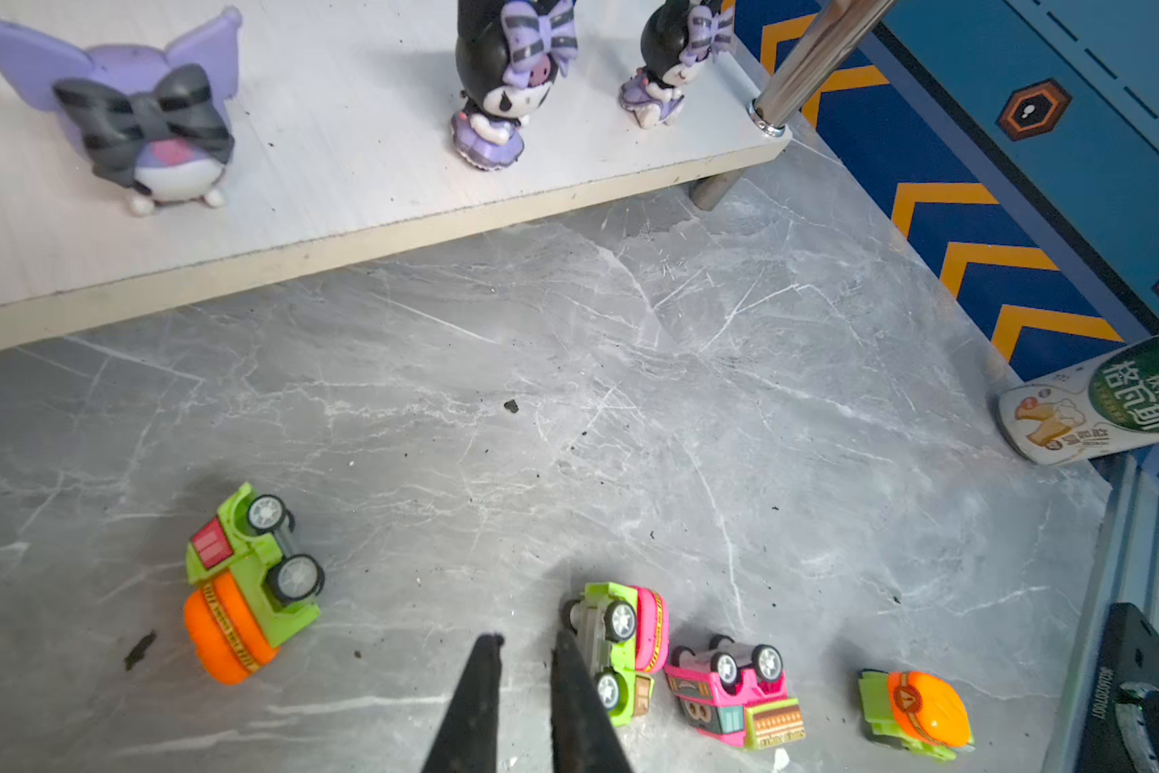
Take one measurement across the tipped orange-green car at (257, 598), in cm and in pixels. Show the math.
Actual span ≈ 4.2 cm
Edge pixels: (196, 533), (293, 637)
Span in pixels = √((293 − 196)² + (637 − 533)²) = 142 px
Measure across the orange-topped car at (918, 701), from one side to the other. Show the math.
Actual span ≈ 3.5 cm
Edge pixels: (904, 747), (928, 673)
Span in pixels = √((928 − 904)² + (747 − 673)²) = 78 px
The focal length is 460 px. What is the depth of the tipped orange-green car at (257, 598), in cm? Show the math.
Depth = focal length × actual span ÷ span in pixels = 460 × 4.2 ÷ 142 = 13.6 cm
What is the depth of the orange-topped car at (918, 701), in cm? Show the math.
Depth = focal length × actual span ÷ span in pixels = 460 × 3.5 ÷ 78 = 20.6 cm
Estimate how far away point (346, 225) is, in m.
0.156
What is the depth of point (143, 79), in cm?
10.5
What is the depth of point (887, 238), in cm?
45.3
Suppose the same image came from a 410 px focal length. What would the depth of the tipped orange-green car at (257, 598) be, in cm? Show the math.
Depth = focal length × actual span ÷ span in pixels = 410 × 4.2 ÷ 142 = 12.1 cm
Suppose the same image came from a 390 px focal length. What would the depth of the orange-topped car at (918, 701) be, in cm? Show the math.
Depth = focal length × actual span ÷ span in pixels = 390 × 3.5 ÷ 78 = 17.5 cm
